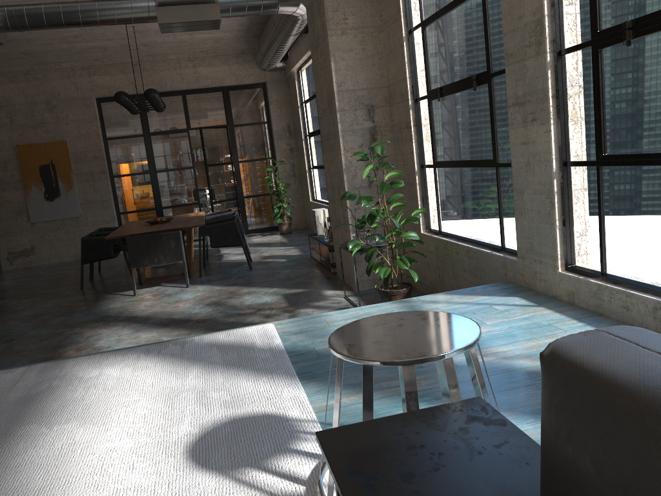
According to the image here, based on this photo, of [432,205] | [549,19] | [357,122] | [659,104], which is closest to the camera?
[659,104]

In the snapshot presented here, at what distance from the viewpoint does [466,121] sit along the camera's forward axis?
449 centimetres

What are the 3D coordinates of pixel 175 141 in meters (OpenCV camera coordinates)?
(-3.19, -2.21, 11.82)

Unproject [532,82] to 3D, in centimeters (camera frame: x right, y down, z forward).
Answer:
(121, -99, 343)

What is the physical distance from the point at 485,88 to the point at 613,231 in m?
1.57

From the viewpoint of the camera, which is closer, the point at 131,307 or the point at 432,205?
the point at 432,205

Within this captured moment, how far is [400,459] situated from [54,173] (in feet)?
37.9

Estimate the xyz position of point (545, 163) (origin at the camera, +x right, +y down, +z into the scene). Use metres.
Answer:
(1.29, -0.51, 3.42)

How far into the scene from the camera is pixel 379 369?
8.86 feet

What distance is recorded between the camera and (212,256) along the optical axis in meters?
9.81

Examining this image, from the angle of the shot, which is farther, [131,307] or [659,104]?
[131,307]

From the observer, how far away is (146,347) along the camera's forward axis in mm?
3472

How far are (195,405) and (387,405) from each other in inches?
33.6

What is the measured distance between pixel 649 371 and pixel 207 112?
11.9 meters

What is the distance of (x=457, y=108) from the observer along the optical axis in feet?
15.1

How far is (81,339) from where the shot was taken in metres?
5.56

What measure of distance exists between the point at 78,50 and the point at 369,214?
7.81 meters

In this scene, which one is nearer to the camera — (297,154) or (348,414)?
(348,414)

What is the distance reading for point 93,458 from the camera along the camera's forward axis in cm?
215

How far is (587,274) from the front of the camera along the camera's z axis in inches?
128

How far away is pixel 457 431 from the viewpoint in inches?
49.6

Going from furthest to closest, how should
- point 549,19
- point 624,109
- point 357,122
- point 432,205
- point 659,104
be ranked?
point 357,122 → point 432,205 → point 549,19 → point 624,109 → point 659,104

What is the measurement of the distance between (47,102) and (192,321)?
751 cm
